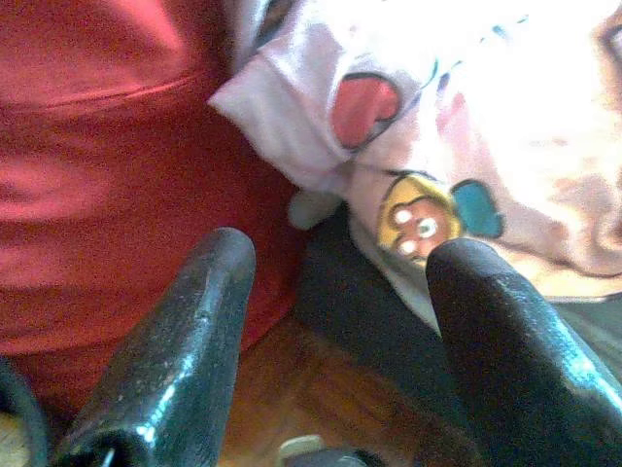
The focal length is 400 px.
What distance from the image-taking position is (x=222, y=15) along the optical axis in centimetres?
26.8

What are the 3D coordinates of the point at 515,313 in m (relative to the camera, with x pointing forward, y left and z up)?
(0.067, -0.035, -0.014)

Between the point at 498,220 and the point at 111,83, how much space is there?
277 mm

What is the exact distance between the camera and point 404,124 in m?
0.313

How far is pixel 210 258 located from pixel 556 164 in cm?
30.0

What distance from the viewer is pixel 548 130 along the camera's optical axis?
1.004 ft

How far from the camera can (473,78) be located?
1.045ft

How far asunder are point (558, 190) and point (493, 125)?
0.070 m

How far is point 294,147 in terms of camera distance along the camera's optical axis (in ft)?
1.045

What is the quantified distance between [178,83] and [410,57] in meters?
0.168

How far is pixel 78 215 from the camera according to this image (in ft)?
0.906

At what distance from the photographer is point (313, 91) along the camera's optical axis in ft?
0.934

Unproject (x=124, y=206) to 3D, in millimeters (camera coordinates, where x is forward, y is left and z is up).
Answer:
(298, 140, 20)

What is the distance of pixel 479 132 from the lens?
0.306 metres

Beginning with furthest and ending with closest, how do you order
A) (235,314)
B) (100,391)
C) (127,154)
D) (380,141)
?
(380,141) > (127,154) > (235,314) > (100,391)

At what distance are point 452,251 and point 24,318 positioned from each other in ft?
1.112

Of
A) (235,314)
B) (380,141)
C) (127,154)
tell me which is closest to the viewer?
(235,314)

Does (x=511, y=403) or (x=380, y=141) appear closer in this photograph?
(x=511, y=403)

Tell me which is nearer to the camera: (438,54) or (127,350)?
(127,350)

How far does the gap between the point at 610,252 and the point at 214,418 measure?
0.972 feet

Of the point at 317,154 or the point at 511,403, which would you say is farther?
the point at 317,154

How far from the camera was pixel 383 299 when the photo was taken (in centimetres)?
44.4

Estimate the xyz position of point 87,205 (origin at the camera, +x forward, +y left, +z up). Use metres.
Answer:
(0.276, 0.156, 0.019)
